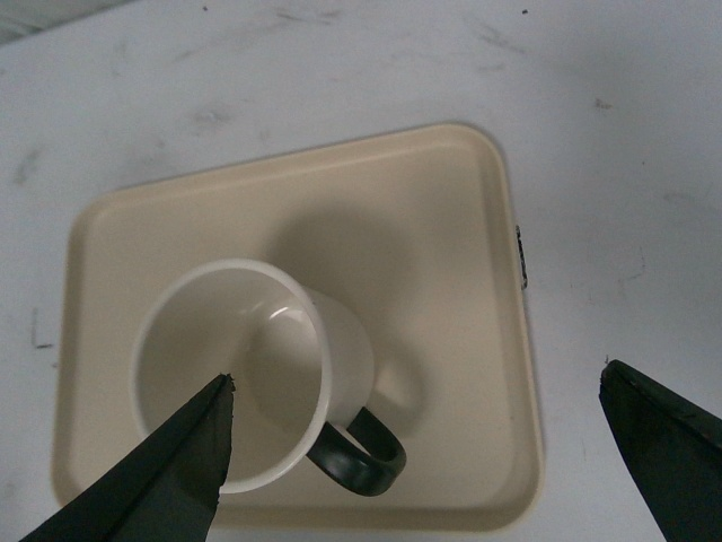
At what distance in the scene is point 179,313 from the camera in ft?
0.683

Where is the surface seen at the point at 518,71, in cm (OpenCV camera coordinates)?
(9.4, -12.2, 26.6)

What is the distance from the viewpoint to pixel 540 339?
0.235 meters

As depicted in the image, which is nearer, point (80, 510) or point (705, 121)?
point (80, 510)

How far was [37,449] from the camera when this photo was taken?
309 mm

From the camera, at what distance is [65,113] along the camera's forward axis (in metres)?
0.369

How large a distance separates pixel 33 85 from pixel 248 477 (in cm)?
40.2

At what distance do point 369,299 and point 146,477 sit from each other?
0.198 meters

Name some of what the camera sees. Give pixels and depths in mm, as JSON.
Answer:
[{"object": "mug", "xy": [243, 366], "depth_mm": 272}]

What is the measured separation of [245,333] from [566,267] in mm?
189

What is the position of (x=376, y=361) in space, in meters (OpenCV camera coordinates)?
(0.008, 0.048, 0.255)

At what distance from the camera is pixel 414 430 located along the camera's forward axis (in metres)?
0.242

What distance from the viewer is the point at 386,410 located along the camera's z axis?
0.248 metres

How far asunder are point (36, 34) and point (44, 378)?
305 millimetres

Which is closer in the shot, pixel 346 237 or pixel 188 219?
pixel 346 237

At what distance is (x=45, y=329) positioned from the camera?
329 millimetres

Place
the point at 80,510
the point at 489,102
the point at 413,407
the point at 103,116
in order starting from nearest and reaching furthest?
the point at 80,510
the point at 413,407
the point at 489,102
the point at 103,116

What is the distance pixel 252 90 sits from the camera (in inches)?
12.51
